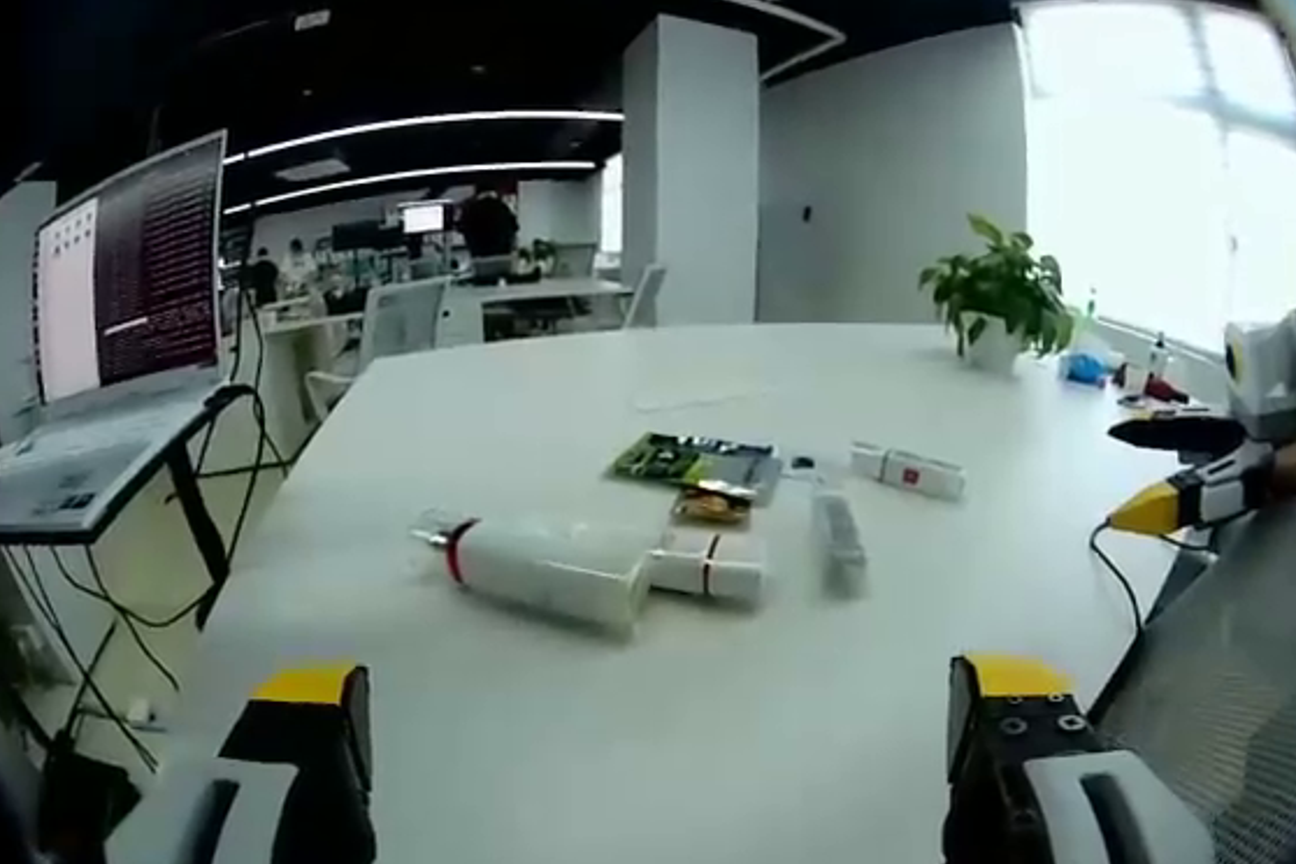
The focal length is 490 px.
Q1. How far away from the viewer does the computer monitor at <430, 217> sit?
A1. 440.3 centimetres

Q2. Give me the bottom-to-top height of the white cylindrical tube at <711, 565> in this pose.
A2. 3.1 centimetres

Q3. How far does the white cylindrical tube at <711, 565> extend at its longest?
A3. 6.9 centimetres

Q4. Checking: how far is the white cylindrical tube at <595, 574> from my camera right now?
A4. 27.3 centimetres

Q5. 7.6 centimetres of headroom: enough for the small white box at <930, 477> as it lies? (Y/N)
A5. Y

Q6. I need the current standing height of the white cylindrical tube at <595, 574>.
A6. 4.0 centimetres

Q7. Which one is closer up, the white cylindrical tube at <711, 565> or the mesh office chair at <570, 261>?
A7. The white cylindrical tube

